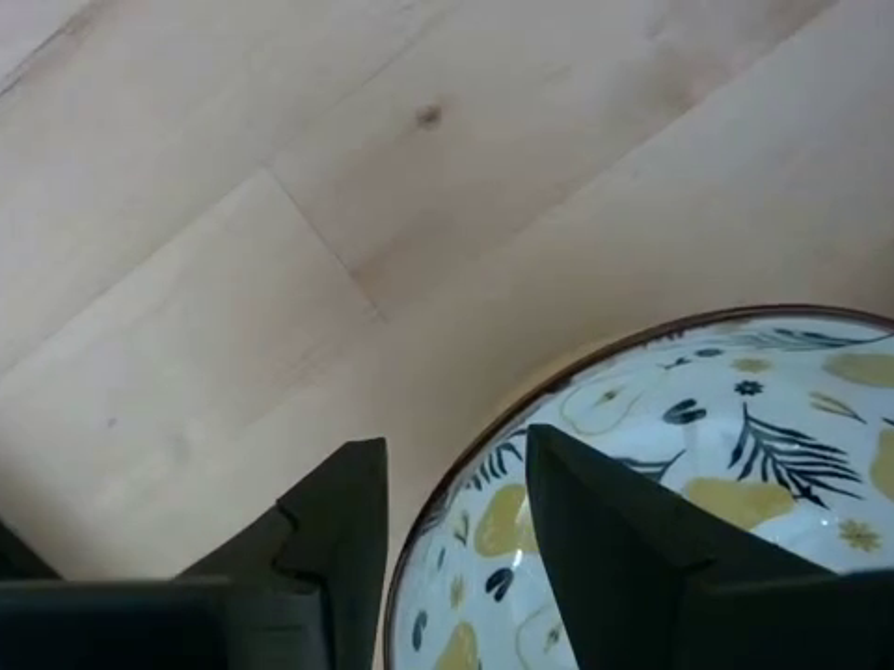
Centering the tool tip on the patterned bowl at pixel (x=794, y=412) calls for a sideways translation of 71 millimeters to the right.
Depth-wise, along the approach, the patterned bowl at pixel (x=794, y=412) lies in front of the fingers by 13 millimeters.
